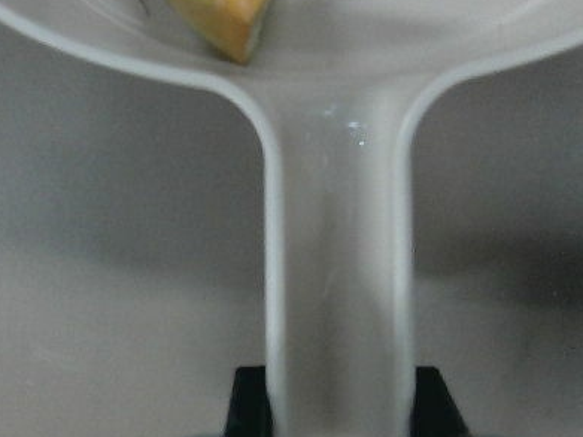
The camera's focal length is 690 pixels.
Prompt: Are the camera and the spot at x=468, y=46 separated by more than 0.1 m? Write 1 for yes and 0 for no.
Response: 1

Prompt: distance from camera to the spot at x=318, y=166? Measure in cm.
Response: 15.9 cm

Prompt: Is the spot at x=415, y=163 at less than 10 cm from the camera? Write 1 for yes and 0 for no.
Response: 0

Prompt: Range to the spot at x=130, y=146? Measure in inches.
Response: 8.6 in

